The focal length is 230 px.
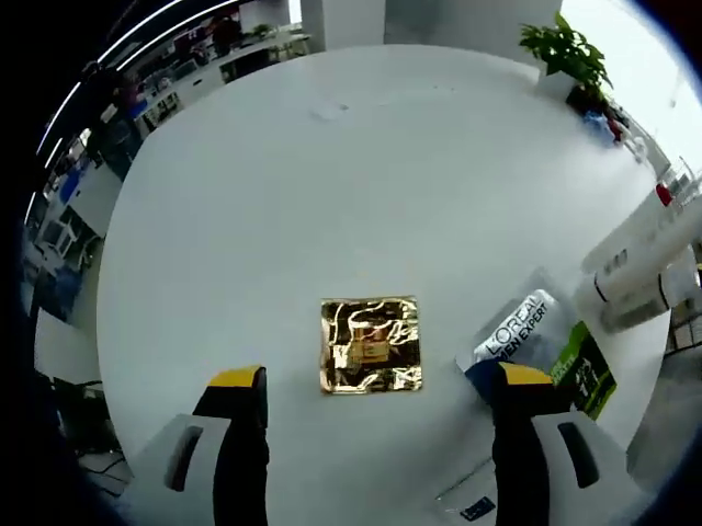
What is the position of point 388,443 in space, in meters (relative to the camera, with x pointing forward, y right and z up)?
(0.116, 0.009, -0.108)

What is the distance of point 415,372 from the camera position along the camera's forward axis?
0.14 m

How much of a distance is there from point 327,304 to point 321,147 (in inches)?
7.15

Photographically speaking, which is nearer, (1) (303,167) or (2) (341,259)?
(2) (341,259)

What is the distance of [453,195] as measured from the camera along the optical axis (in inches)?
7.87

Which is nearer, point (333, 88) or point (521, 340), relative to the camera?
point (521, 340)

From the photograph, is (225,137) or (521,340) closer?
(521,340)

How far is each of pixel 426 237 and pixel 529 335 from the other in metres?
0.11

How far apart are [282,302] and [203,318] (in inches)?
2.96

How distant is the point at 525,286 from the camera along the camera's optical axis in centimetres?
16.0

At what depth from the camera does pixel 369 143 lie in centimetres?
23.5

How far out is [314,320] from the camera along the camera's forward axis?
5.94 inches

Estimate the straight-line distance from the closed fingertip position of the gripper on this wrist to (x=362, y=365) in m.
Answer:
0.02

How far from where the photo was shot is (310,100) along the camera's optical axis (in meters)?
0.30

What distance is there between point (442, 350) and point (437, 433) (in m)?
0.06

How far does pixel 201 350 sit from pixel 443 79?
0.61 meters

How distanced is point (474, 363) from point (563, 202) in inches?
9.19

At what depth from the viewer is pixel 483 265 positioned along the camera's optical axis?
0.553 ft

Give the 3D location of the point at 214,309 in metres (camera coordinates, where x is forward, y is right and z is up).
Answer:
(0.152, -0.128, -0.031)

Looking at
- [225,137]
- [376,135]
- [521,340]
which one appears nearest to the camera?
[521,340]

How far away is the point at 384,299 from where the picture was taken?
158 mm

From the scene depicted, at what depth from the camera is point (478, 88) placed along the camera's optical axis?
36.4 centimetres

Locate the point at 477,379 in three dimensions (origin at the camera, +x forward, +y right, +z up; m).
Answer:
(0.129, 0.067, -0.071)

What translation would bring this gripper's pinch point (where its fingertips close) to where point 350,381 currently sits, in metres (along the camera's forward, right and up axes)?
(0.009, -0.012, -0.020)

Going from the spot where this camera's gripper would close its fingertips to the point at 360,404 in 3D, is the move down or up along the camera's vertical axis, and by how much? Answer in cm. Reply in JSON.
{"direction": "down", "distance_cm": 3.3}

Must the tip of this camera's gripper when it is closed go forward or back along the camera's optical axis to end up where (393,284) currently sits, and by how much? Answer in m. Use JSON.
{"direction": "forward", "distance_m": 0.038}

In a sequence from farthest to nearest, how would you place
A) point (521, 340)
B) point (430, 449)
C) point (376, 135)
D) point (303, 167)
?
point (376, 135)
point (303, 167)
point (521, 340)
point (430, 449)
